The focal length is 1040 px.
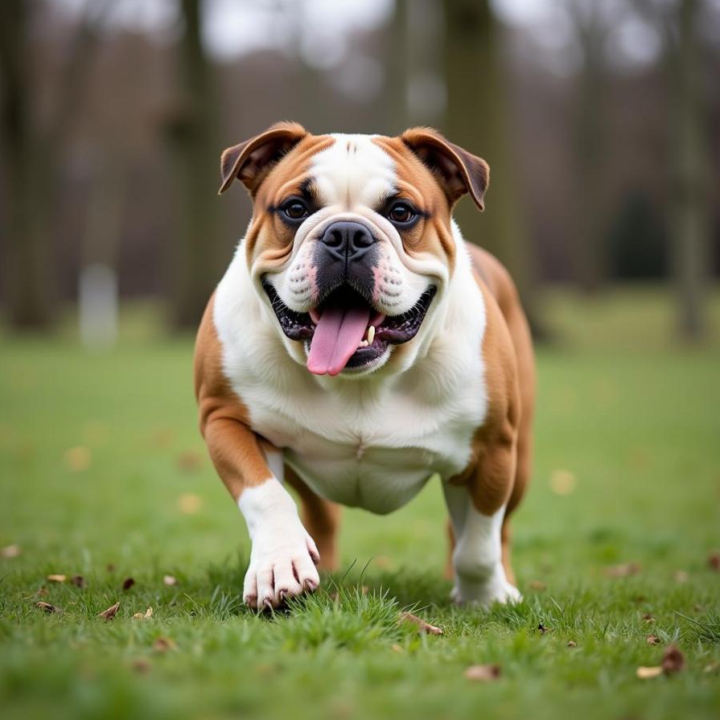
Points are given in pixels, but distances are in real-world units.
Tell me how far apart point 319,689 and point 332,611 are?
2.75ft

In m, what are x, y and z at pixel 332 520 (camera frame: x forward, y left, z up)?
(5.37, 0.14, -0.82)

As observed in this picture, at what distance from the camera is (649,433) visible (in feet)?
37.9

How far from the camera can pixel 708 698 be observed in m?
2.80

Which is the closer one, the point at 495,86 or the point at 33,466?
the point at 33,466

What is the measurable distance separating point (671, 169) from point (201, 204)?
10.7m

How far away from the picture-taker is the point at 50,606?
12.4 feet

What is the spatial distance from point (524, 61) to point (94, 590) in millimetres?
41401

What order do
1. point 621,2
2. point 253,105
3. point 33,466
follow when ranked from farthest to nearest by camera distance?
point 253,105 > point 621,2 > point 33,466

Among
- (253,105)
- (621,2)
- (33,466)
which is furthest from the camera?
(253,105)

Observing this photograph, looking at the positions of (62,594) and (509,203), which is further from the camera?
(509,203)

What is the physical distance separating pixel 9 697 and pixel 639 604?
10.1 ft

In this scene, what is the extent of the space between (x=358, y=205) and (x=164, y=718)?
2.24m

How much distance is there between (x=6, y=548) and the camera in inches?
229

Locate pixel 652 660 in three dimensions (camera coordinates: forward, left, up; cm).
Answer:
(326, -92, -94)

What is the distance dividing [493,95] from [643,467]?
31.2 ft

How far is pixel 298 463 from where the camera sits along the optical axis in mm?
4410

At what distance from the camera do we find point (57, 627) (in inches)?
127

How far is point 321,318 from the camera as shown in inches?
155

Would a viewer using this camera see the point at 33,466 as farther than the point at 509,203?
No

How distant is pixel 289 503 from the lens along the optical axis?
3922 mm

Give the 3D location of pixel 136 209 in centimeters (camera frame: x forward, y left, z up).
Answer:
(4597, 985, 663)

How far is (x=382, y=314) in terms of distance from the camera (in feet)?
12.9
